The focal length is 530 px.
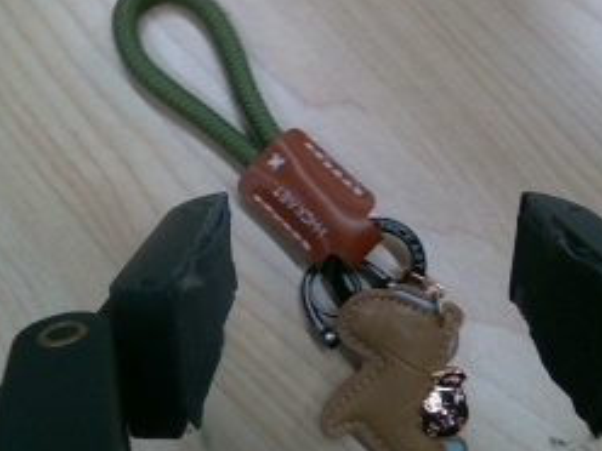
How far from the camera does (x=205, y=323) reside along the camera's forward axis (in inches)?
3.22

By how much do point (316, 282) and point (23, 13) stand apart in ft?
0.382

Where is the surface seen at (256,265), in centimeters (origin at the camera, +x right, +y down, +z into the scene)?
(-1.2, 1.1, 15.0)

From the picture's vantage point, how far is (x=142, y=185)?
0.496 ft

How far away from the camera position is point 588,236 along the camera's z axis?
79 millimetres

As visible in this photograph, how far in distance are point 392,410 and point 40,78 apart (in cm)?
13.5

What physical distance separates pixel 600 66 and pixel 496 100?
0.041 metres

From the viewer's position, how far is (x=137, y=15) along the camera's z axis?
0.156 meters

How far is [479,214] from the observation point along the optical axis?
158 millimetres

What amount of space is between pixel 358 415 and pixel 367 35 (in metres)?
0.114

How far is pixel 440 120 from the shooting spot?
0.533 ft

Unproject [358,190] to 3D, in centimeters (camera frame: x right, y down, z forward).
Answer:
(1.6, -1.0, 14.3)

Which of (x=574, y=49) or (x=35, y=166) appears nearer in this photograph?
(x=35, y=166)

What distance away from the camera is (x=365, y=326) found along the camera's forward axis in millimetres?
138

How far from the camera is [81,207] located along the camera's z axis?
0.488ft

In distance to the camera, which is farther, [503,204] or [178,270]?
[503,204]
